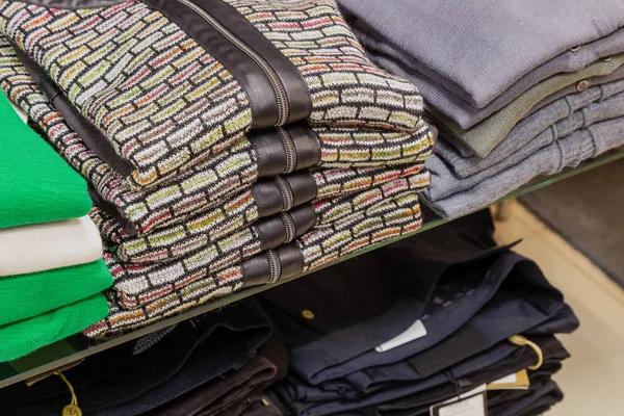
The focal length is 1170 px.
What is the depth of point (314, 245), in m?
1.10
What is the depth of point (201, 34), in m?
1.05
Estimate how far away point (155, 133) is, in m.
0.97
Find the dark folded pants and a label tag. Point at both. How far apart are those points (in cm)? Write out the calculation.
Dark folded pants: at (439, 319), depth ≈ 136.8 cm
Label tag: at (404, 337), depth ≈ 134.1 cm
Difference across the image ≈ 4.7 cm
Depth difference = 136.8 - 134.1 = 2.7 cm
Straight-line distance = √(difference across the image² + depth difference²) = √(4.7² + 2.7²) = 5.4 cm
